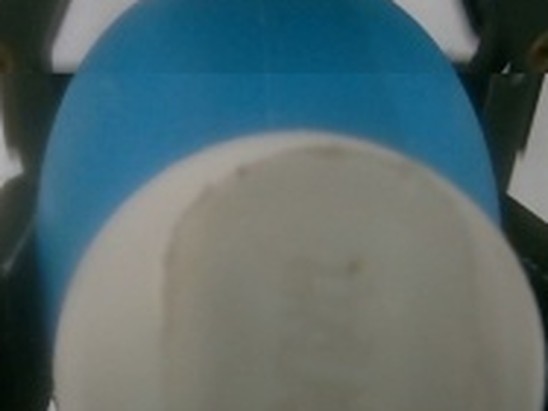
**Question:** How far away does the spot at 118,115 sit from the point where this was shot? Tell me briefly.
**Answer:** Approximately 3.0 in.

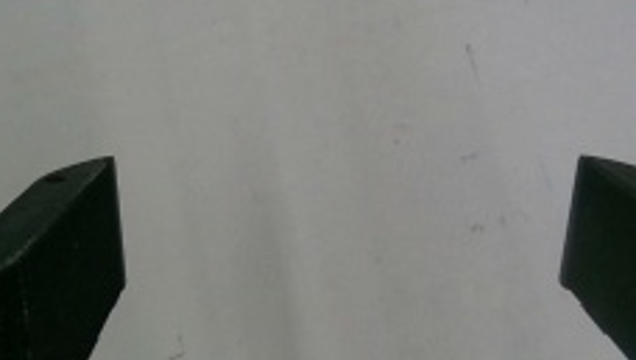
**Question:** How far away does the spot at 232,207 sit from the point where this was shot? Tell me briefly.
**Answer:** Approximately 8.6 in.

